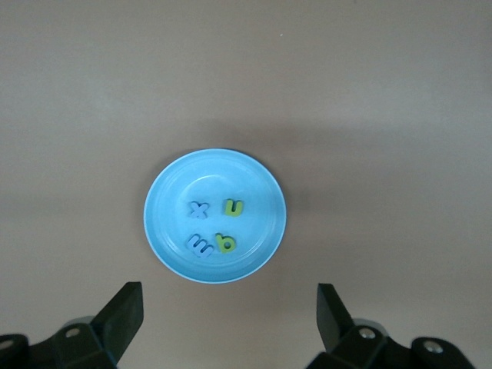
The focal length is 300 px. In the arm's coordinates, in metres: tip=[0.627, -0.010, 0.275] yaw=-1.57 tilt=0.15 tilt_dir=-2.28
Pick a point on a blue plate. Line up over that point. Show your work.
Blue plate: pixel (216, 213)
Spot straight below the gripper: (219, 196)
Error right in the picture ≈ -0.006 m
Error up in the picture ≈ -0.026 m
Picture right, in the arm's axes = (cos(yaw), sin(yaw)) = (cos(-1.57), sin(-1.57)) = (0.001, -1.000)
Picture up, in the arm's axes = (-sin(yaw), cos(yaw)) = (1.000, 0.001)
Move = error right × picture right + error up × picture up = -0.006 × (0.001, -1.000) + (-0.026) × (1.000, 0.001) = (-0.026, 0.006) m
Target = tip + move = (0.627, -0.010) + (-0.026, 0.006) = (0.601, -0.004) m
Length of the move = √((-0.026)² + 0.006²) = 0.027 m
Already lined up (within 0.02 m)? 0.027 ≥ 0.02, so no
